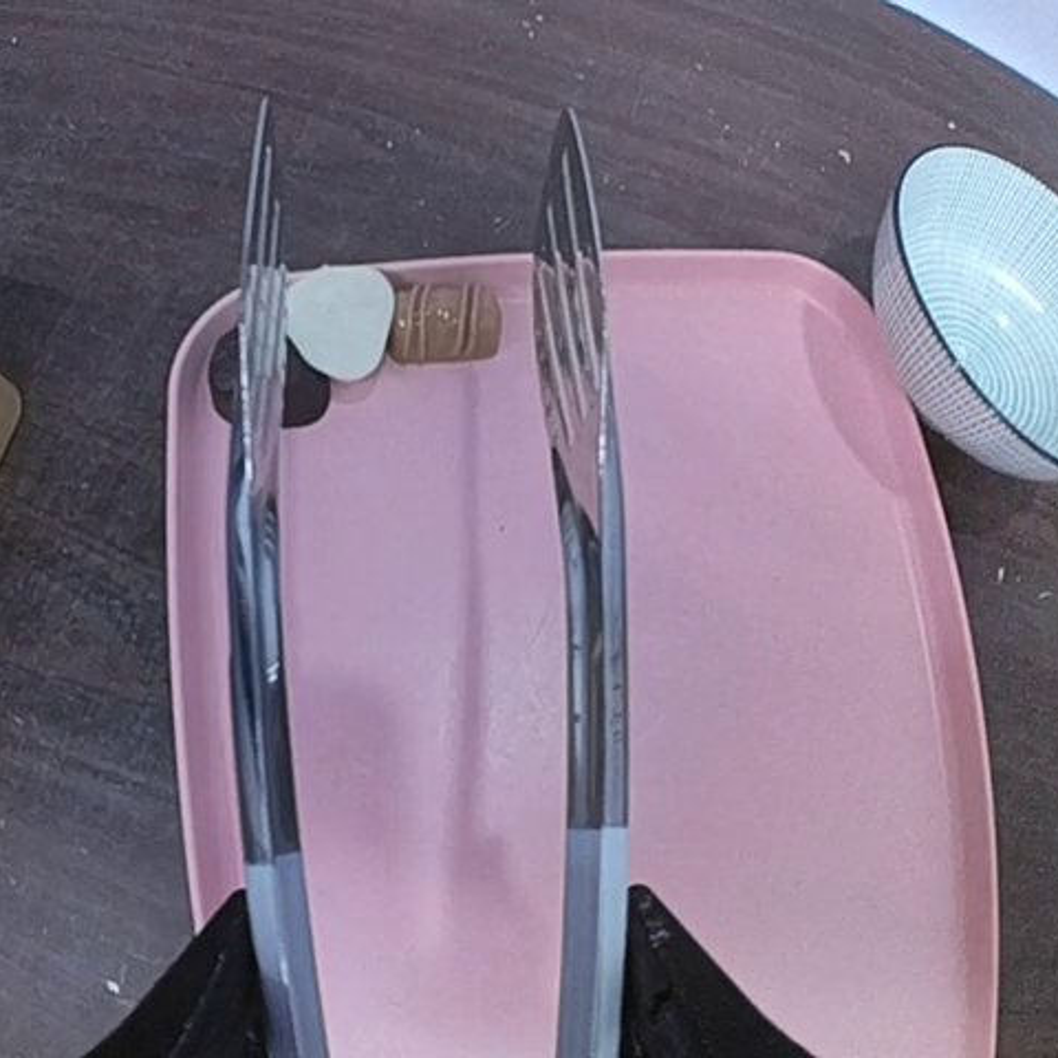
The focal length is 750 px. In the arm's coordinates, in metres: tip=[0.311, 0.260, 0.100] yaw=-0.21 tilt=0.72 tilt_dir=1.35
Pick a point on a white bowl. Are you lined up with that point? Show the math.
White bowl: at (1015, 309)
Spot straight below the gripper: (438, 849)
Offset right in the picture: about 0.203 m
Offset up in the picture: about 0.152 m
Picture right, in the arm's axes = (cos(yaw), sin(yaw)) = (cos(-0.21), sin(-0.21)) = (0.978, -0.208)
Picture up, in the arm's axes = (-sin(yaw), cos(yaw)) = (0.208, 0.978)
Move = offset right * picture right + offset up * picture up = 0.203 * (0.978, -0.208) + 0.152 * (0.208, 0.978) = (0.230, 0.106) m
Goal = tip + move = (0.311, 0.260) + (0.230, 0.106) = (0.541, 0.366) m
Distance to move = sqrt(0.230^2 + 0.106^2) = 0.253 m
Lined up (within 0.02 m)? 0.253 >= 0.02, so no
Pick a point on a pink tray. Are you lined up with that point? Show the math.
Pink tray: at (772, 662)
Spot straight below the gripper: (438, 849)
Offset right in the picture: about 0.092 m
Offset up in the picture: about 0.044 m
Picture right, in the arm's axes = (cos(yaw), sin(yaw)) = (cos(-0.21), sin(-0.21)) = (0.978, -0.208)
Picture up, in the arm's axes = (-sin(yaw), cos(yaw)) = (0.208, 0.978)
Move = offset right * picture right + offset up * picture up = 0.092 * (0.978, -0.208) + 0.044 * (0.208, 0.978) = (0.099, 0.024) m
Goal = tip + move = (0.311, 0.260) + (0.099, 0.024) = (0.410, 0.284) m
Distance to move = sqrt(0.099^2 + 0.024^2) = 0.102 m
Lined up (within 0.02 m)? 0.102 >= 0.02, so no
